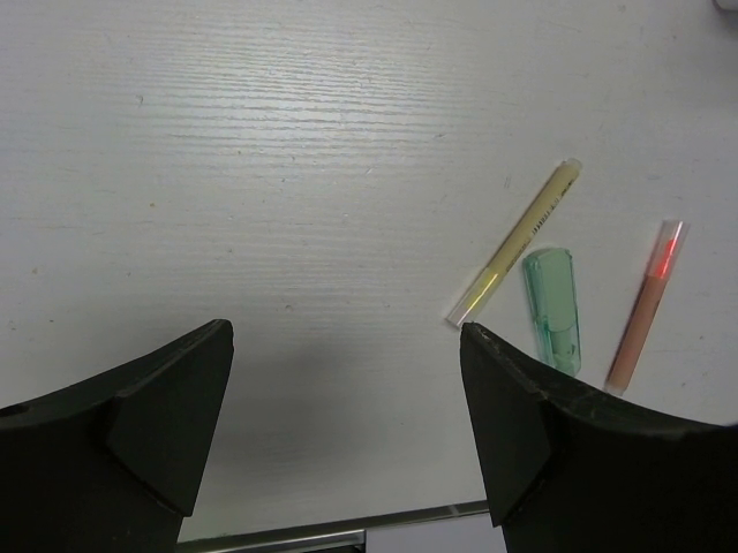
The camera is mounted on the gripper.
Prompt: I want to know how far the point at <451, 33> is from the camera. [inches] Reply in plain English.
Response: The camera sees the point at <451, 33> at a depth of 9.4 in.

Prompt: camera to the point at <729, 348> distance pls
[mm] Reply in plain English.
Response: Along the camera's viewing axis, the point at <729, 348> is 318 mm out.

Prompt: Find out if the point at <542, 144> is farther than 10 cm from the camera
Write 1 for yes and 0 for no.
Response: 1

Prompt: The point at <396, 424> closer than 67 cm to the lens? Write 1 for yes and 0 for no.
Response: 1

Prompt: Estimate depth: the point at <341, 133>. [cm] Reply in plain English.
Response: From the viewpoint of this photo, the point at <341, 133> is 23.5 cm away.

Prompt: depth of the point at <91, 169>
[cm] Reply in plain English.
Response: The depth of the point at <91, 169> is 21.2 cm.

